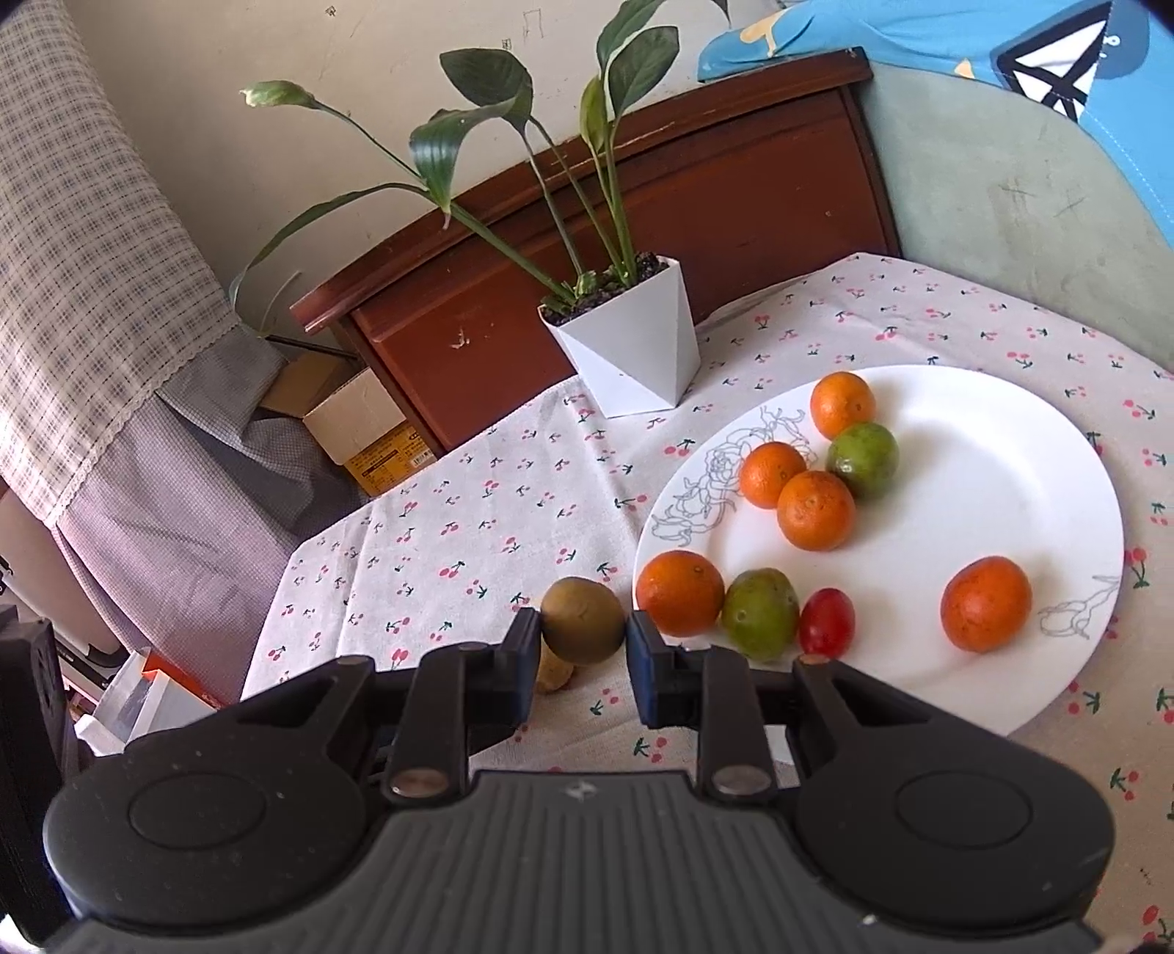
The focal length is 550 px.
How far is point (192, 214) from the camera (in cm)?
61.5
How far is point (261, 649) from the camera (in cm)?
34.5
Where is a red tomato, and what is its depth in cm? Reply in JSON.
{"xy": [827, 623], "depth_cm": 16.0}
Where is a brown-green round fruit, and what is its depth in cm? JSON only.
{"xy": [582, 621], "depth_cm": 13.4}
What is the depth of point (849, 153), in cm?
34.5
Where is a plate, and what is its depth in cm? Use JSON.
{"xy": [976, 439], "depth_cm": 19.3}
